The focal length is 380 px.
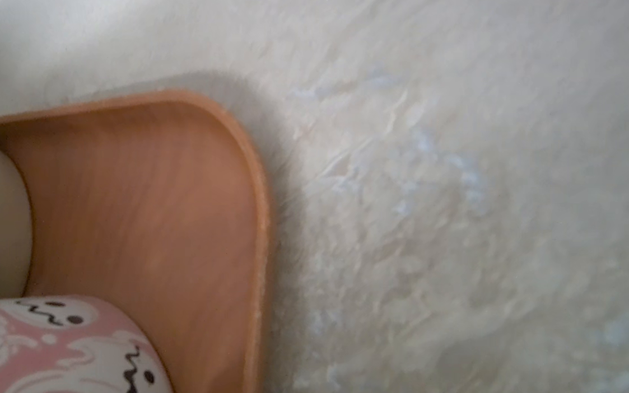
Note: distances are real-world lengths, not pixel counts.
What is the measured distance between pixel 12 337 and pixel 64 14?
0.124 metres

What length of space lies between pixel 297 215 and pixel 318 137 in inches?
0.74

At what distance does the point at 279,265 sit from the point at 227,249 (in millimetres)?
14

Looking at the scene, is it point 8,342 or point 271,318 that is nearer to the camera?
point 8,342

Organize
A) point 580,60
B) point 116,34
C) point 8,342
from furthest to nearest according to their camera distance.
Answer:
point 116,34 > point 580,60 > point 8,342

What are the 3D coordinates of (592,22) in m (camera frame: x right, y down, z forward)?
(0.049, -0.029, 0.088)

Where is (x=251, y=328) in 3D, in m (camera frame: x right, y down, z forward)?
(-0.015, 0.029, 0.086)

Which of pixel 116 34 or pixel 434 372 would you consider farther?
pixel 116 34

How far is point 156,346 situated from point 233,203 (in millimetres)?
45

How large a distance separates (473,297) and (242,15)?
0.090 m

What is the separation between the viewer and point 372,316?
3.52 inches

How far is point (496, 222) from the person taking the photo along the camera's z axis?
8.6cm

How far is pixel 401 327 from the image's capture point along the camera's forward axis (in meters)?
0.087

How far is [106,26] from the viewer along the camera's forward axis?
13.1cm

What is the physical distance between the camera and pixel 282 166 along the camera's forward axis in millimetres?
102

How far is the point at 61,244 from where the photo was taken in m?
0.116

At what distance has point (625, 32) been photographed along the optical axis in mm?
87

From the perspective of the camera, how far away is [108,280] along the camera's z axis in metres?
0.108

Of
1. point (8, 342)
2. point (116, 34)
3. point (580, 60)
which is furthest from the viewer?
point (116, 34)

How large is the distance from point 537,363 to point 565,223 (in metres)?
0.025

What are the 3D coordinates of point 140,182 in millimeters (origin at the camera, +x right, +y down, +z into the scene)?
(-53, -4, 109)

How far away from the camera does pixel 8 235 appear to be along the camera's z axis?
109 mm

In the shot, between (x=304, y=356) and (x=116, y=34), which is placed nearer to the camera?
(x=304, y=356)
